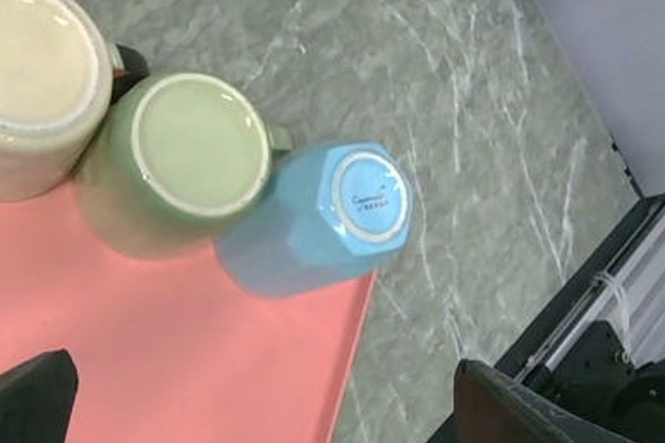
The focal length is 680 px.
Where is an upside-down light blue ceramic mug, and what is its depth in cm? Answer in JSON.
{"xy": [329, 224], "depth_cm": 33.3}
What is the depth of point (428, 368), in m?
0.49
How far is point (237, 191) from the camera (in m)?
0.33
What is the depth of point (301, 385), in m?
0.44
